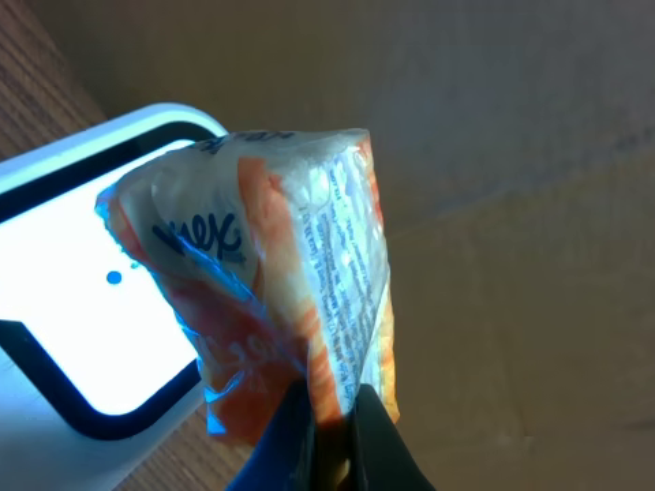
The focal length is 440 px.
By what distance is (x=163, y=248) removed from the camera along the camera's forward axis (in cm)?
9.0

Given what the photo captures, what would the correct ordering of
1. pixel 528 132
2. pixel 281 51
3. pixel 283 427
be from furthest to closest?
pixel 281 51 > pixel 528 132 > pixel 283 427

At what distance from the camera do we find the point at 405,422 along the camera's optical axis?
28.7 centimetres

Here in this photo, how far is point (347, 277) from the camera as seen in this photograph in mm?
91

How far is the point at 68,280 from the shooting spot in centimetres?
12.2

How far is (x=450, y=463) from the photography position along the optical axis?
0.955ft

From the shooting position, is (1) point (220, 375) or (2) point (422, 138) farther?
(2) point (422, 138)

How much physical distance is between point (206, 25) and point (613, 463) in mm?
322

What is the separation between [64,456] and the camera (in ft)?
0.390

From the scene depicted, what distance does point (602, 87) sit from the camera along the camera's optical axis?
0.547 ft

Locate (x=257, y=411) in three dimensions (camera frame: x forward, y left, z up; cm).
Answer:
(10.2, 1.6, -3.8)

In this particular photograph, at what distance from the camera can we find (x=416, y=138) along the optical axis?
20.4 centimetres

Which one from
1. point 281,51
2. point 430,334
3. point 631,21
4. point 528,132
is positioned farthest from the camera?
point 430,334

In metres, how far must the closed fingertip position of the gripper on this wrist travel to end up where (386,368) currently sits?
0.015

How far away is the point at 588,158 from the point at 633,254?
0.049 m

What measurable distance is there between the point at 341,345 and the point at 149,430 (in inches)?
3.08

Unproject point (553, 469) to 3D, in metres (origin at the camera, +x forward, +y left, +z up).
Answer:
(0.263, -0.138, -0.137)

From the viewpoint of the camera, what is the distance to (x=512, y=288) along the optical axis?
0.718 ft

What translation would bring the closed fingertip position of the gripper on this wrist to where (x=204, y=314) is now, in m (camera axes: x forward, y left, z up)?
(0.001, 0.030, 0.020)

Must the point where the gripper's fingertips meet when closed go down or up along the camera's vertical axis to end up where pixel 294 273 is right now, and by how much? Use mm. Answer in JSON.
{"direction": "up", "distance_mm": 29}

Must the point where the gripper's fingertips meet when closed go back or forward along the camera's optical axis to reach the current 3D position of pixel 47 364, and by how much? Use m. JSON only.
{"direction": "forward", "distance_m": 0.021}

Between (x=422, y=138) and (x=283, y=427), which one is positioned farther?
(x=422, y=138)

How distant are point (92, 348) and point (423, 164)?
15.4 cm

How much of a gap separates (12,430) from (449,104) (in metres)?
0.188

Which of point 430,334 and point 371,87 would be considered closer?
point 371,87

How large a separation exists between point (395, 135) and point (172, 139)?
0.103 m

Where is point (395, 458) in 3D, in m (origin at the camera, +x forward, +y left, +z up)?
(0.062, -0.010, -0.030)
